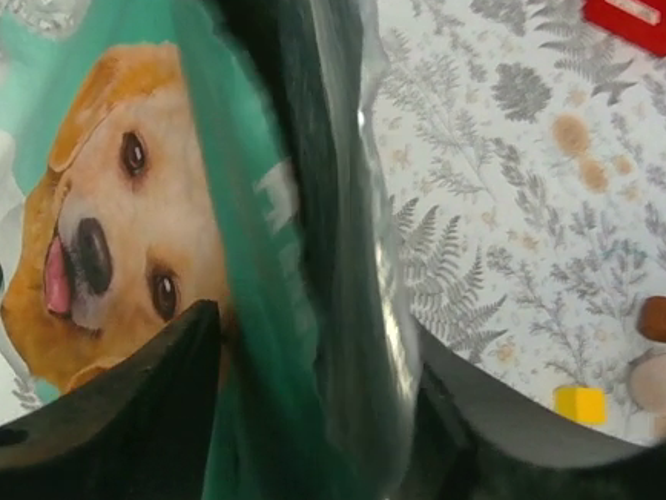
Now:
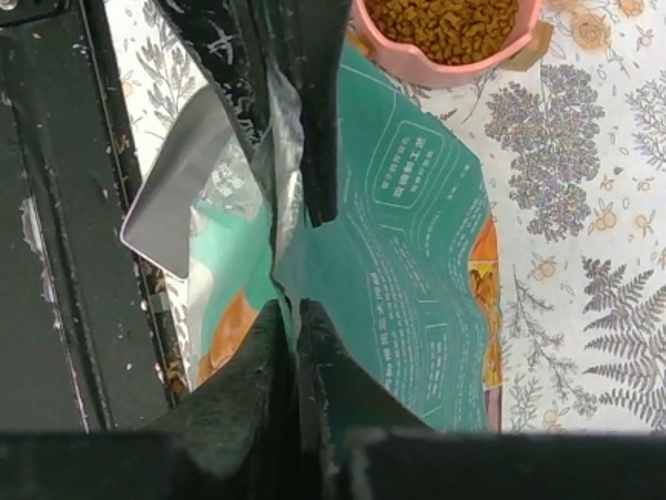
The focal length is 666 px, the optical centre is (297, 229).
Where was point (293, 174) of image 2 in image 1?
moved
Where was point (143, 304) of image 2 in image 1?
out of view
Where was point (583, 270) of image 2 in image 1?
hidden
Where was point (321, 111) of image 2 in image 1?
moved
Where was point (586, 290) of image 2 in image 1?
hidden
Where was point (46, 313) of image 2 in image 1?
out of view
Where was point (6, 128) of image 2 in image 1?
out of view
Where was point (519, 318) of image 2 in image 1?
hidden
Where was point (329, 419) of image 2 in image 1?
on the gripper
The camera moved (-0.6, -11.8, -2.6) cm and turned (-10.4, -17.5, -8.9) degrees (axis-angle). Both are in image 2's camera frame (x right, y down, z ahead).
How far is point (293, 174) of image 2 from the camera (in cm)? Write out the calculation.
In image 1: it moved, so can't triangulate
Depth ≈ 13.0 cm
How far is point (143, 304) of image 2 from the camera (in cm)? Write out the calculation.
In image 1: out of view, so can't triangulate
Depth ≈ 46.7 cm
